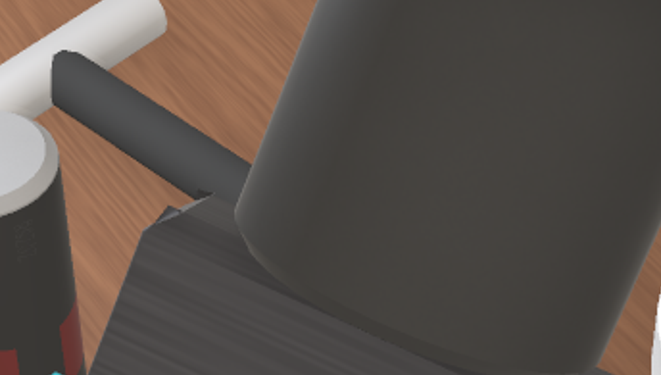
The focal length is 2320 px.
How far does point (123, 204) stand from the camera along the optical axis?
3.091 feet

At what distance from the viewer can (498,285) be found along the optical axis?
343mm

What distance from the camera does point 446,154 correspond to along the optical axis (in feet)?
1.109

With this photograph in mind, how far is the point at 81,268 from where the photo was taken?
916 millimetres

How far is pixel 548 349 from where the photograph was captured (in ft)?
1.150

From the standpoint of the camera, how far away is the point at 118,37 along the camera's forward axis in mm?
989

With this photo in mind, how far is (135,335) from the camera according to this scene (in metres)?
0.373

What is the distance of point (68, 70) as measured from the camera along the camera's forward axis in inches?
38.04
